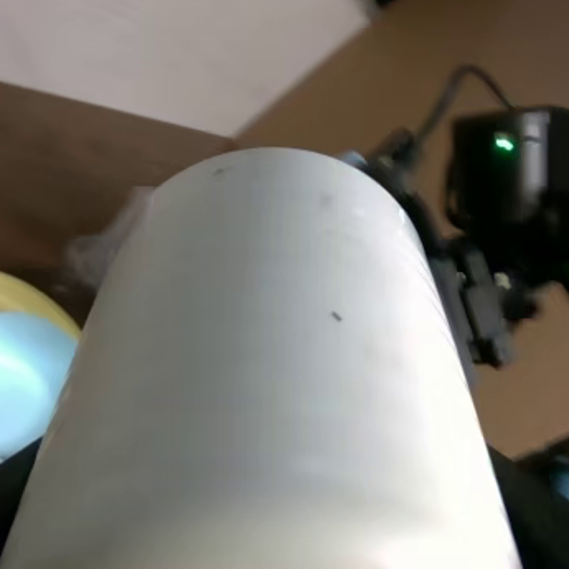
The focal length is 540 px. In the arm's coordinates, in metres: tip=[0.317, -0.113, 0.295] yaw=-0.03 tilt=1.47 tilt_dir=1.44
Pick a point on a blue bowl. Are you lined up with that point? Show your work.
Blue bowl: pixel (7, 352)
Going straight down, the gripper lands at: (257, 462)
Offset right in the picture ~ 0.016 m, ignoring height (the point only appears left of the landing spot because of the viewpoint)
Offset up in the picture ~ 0.245 m
Picture right, in the arm's axes = (cos(yaw), sin(yaw)) = (cos(-0.03), sin(-0.03)) = (1.000, -0.030)
Picture up, in the arm's axes = (-sin(yaw), cos(yaw)) = (0.030, 1.000)
Move = offset right * picture right + offset up * picture up = 0.016 * (1.000, -0.030) + 0.245 * (0.030, 1.000) = (0.023, 0.245) m
Goal = tip + move = (0.317, -0.113) + (0.023, 0.245) = (0.340, 0.132) m
Distance to move = sqrt(0.023**2 + 0.245**2) = 0.246 m
Lined up (within 0.02 m)? 0.246 >= 0.02, so no
